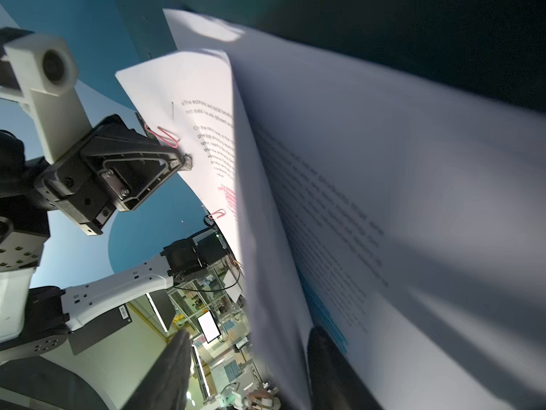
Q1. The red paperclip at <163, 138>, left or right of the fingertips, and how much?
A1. left by 7.3 centimeters

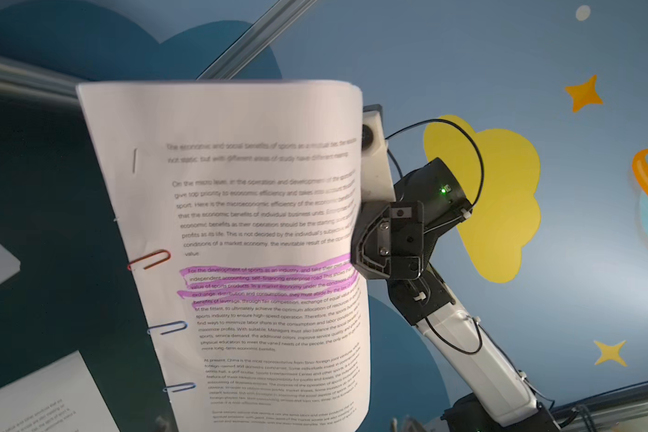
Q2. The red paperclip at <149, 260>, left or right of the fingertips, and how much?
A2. left by 9.5 centimeters

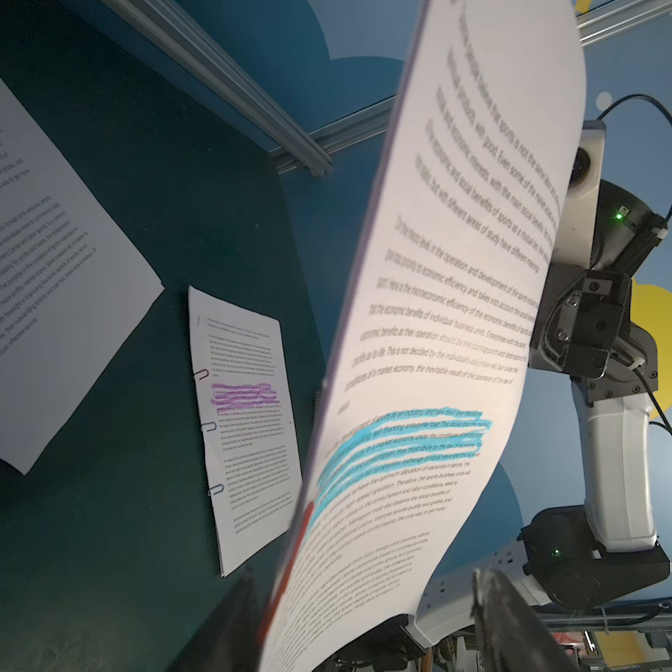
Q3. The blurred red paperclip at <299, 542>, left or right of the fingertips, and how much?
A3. left by 1.5 centimeters

